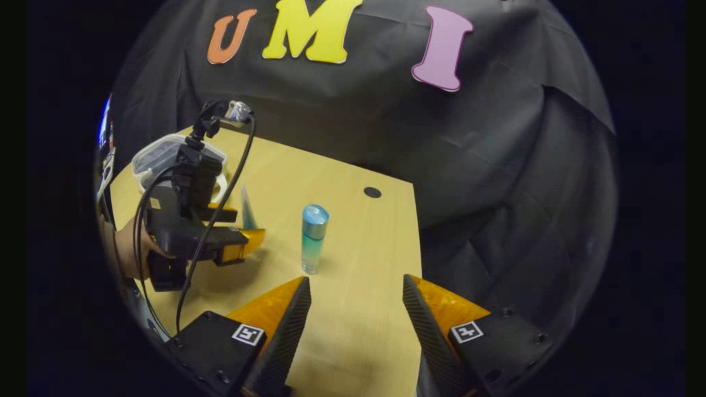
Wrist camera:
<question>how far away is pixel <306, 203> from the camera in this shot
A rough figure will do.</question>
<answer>57 cm.</answer>
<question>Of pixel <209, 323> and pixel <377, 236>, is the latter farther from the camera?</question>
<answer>Yep.</answer>
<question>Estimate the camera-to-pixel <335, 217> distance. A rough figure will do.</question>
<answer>55 cm.</answer>
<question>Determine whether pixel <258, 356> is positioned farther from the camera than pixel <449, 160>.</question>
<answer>Nope.</answer>
